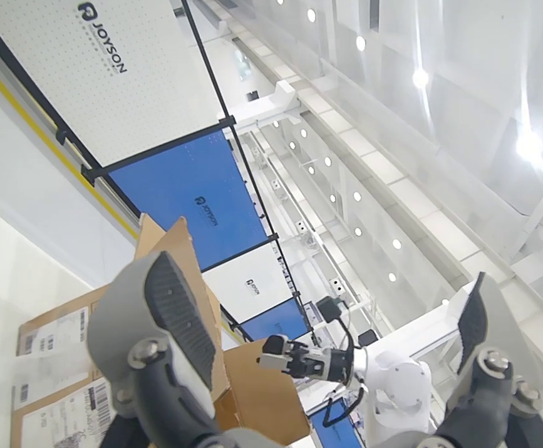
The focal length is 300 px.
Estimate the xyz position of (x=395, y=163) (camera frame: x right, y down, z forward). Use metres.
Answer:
(2.598, -1.287, 6.133)

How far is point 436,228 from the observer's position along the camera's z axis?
4971mm

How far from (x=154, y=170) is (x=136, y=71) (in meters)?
0.744

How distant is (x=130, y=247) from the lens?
269.3 cm

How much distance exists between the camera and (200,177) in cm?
286.7

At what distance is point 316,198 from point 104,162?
631.9 centimetres

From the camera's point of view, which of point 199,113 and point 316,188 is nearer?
point 199,113

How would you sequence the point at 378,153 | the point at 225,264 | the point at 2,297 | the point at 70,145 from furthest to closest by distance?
the point at 378,153, the point at 225,264, the point at 70,145, the point at 2,297

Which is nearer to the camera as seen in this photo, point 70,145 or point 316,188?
point 70,145

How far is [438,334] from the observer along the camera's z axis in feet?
15.008

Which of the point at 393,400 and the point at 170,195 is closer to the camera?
the point at 393,400

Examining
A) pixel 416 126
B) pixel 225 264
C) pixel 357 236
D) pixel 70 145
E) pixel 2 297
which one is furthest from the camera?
pixel 357 236

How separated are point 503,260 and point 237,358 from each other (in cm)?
528.7

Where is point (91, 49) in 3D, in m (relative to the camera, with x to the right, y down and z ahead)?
(-1.091, -1.052, 2.067)

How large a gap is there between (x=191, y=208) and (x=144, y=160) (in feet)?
2.034

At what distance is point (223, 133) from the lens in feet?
8.776

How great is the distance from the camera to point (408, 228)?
579.1 centimetres

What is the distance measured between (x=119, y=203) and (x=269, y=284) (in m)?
2.215

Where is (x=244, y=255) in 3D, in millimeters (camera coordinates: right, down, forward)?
(-322, 387, 3760)

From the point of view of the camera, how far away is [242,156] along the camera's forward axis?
290.6 cm

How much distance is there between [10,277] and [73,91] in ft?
7.041

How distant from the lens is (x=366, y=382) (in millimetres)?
459

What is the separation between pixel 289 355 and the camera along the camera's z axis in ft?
1.613
